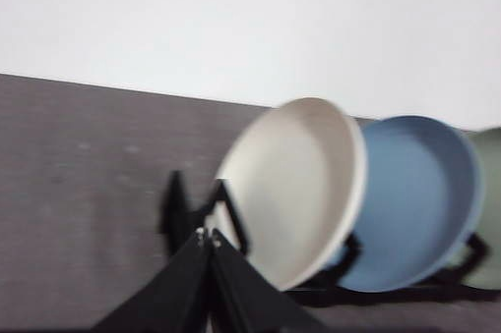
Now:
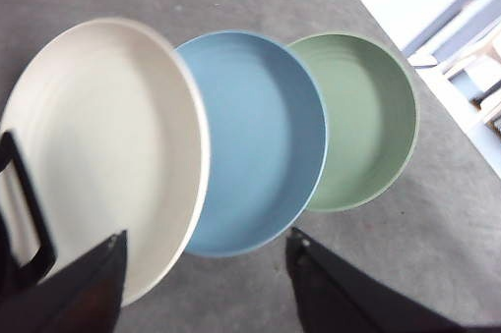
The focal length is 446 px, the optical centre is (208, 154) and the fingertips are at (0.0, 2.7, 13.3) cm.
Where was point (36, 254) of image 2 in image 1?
[241, 248]
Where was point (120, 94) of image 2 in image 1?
[302, 150]
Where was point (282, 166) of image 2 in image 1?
[439, 224]
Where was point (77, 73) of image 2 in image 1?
[272, 143]
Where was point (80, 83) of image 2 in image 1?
[273, 149]
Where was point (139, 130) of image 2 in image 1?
[315, 170]
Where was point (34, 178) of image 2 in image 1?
[240, 207]
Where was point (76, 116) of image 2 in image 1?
[269, 172]
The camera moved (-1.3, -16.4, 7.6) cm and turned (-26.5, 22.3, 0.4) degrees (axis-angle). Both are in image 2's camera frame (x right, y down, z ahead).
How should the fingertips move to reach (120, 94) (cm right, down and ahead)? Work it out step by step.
Match in image 1: (302, 150)
Lens distortion: small
With the camera's turn undone = (302, 150) rotated by (26.5, -22.3, -0.4) degrees = (123, -76)
Parallax in y = -76 - 94 = -170 px
Pixels from centre = -76 - 154 = -230 px
Depth = (focal length * move down - pixels from centre * move ahead) / parallax = (446 * (-16.4) - (-230) * 7.6) / (-170) = (-7314.4 - (-1748)) / (-170) = -5566.4 / (-170) = 32.7 cm
Right of the camera = (x - centre x) * depth / focal length = (120 - 208) * 32.7 / 446 = -6.5 cm
Down from the camera = (y - centre y) * depth / focal length = (94 - 154) * 32.7 / 446 = -4.4 cm
From the fingertips = (right, down, depth) - fingertips = (-6.5, -4.4, 32.7) - (0.0, 2.7, 13.3) = (-6.5, -7.1, 19.4) cm
If I closed now, would that point be between the fingertips? no
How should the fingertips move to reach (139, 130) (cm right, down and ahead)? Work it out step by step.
Match in image 1: (315, 170)
Lens distortion: small
With the camera's turn undone = (315, 170) rotated by (26.5, -22.3, -0.4) degrees = (137, -50)
Parallax in y = -50 - 130 = -180 px
Pixels from centre = -50 - 154 = -204 px
Depth = (focal length * move down - pixels from centre * move ahead) / parallax = (446 * (-16.4) - (-204) * 7.6) / (-180) = (-7314.4 - (-1550.4)) / (-180) = -5764 / (-180) = 32.0 cm
Right of the camera = (x - centre x) * depth / focal length = (139 - 208) * 32.0 / 446 = -5.0 cm
Down from the camera = (y - centre y) * depth / focal length = (130 - 154) * 32.0 / 446 = -1.7 cm
From the fingertips = (right, down, depth) - fingertips = (-5.0, -1.7, 32.0) - (0.0, 2.7, 13.3) = (-5.0, -4.4, 18.7) cm
If I closed now, would that point be between the fingertips? no
